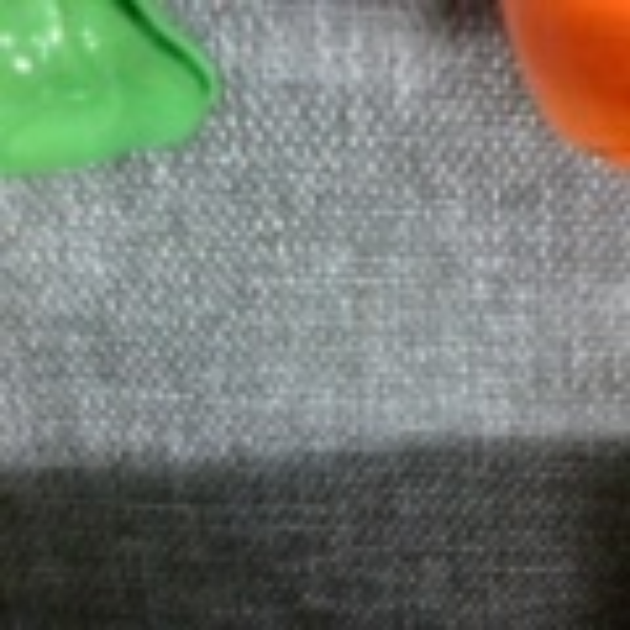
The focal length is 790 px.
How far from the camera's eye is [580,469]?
0.429 feet

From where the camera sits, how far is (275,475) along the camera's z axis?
0.424ft

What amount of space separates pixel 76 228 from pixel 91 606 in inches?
2.52

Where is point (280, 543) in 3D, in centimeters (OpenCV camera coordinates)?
(-1.0, 3.4, 13.3)

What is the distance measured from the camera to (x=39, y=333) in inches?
4.83

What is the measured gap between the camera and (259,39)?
0.11m

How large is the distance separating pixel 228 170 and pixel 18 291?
37 millimetres

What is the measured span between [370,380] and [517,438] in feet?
0.09

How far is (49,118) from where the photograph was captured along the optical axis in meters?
0.09

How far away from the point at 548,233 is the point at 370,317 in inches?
1.17

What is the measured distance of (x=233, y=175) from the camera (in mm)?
115

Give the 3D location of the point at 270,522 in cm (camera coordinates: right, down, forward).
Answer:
(-1.2, 3.0, 13.2)

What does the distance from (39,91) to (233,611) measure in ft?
0.29

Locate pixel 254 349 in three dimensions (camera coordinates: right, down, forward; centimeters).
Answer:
(-1.3, 0.1, 12.4)

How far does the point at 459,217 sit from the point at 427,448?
38 mm

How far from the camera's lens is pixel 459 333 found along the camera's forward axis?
124mm

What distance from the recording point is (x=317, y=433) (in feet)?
0.42

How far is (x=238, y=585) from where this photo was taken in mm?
134
